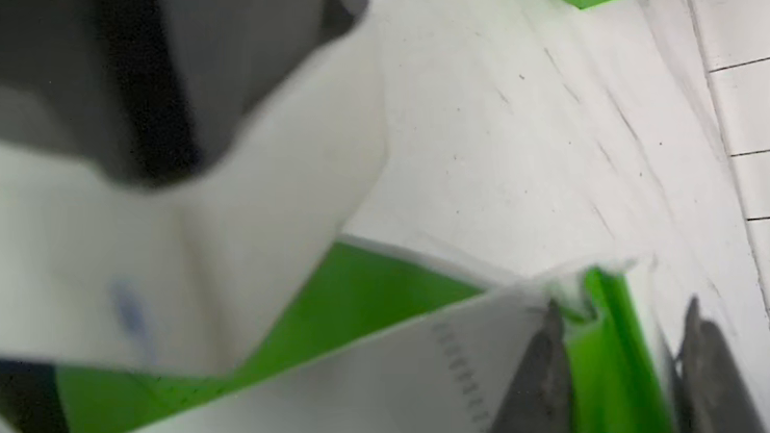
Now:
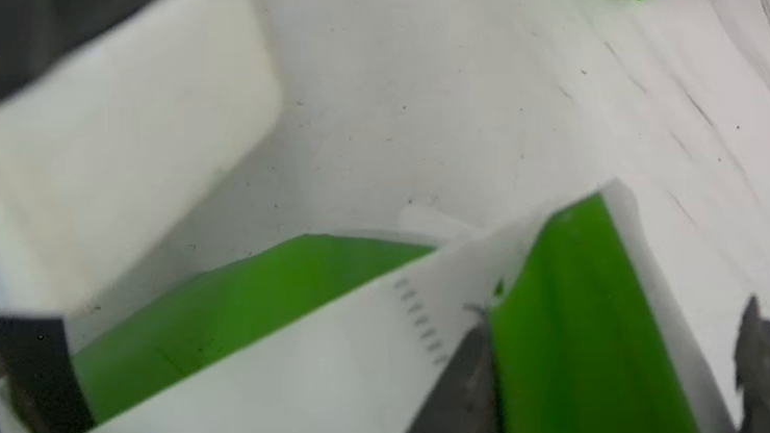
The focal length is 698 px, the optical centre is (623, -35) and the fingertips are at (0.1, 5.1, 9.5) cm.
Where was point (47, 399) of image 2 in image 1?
[26, 414]
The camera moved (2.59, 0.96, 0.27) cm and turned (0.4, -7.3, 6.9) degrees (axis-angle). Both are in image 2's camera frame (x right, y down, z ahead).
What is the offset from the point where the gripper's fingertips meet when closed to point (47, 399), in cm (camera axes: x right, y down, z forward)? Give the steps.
Match in image 1: (26, 414)
Lens distortion: small
Corrected for the turn = (26, 414) rotated by (-0.4, 7.3, -6.9) degrees = (215, 439)
Parallax in x = 215 − 47 = 168 px
Pixels from centre = 215 − 623 = -408 px
Depth = (focal length × move right − pixels from centre × move ahead) / parallax = (698 × 2.59 − (-408) × 0.27) / 168 = (1807.82 − (-110.16)) / 168 = 1917.98 / 168 = 11.4 cm
Right of the camera ≈ -9.4 cm
Down from the camera ≈ 6.6 cm
From the fingertips = (right, down, depth) − fingertips = (-9.4, 6.6, 11.4) − (0.1, 5.1, 9.5) = (-9.5, 1.5, 1.9) cm
Between the fingers? no
